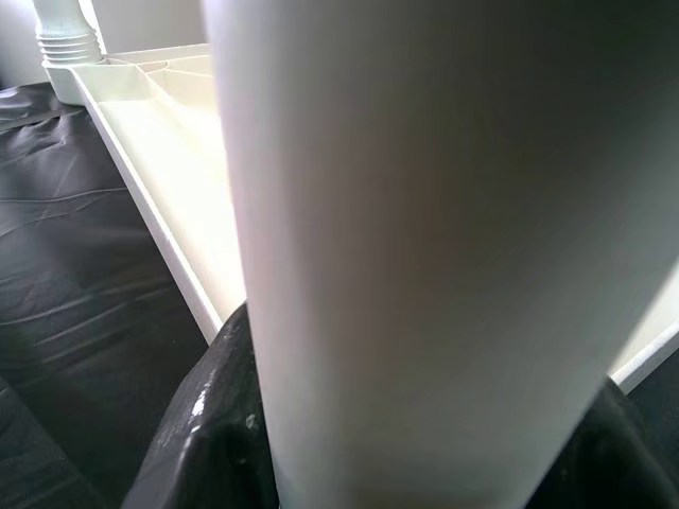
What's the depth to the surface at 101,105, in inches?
13.6
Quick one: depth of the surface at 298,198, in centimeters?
4.8
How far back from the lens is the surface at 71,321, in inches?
7.0
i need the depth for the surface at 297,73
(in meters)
0.043
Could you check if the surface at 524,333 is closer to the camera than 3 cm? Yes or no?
No
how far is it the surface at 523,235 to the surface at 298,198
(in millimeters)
24
